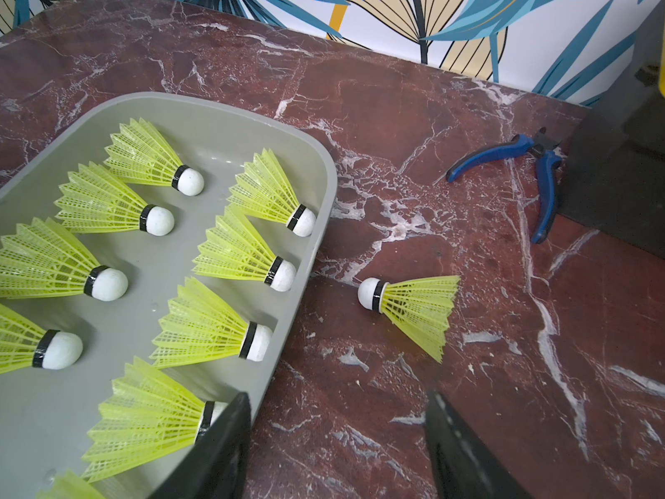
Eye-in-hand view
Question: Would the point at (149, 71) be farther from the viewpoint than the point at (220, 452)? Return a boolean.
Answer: true

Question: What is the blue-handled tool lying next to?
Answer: The blue-handled tool is lying next to a dark, boxy object on the right.

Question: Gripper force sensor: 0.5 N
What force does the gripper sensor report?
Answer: The gripper force sensor reports 0.5 N.

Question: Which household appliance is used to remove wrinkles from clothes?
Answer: An iron

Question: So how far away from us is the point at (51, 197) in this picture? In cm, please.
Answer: It's roughly 25.9 centimeters from the lens.

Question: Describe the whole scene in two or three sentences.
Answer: A grey tray holding several yellow shuttlecocks sits on a dark reddish-brown marbled surface, with one more shuttlecock lying outside it. A blue-handled pair of pliers rests near a dark object on the right, and a white backdrop with a colourful leaf pattern is behind. Two black gripper fingers reach in from the bottom edge.

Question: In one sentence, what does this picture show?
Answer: It shows a robot gripper's view of yellow shuttlecocks, most in a grey tray and one on a marbled surface beside it.

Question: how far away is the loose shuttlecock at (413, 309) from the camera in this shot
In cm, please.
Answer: Its depth is about 21.0 centimeters.

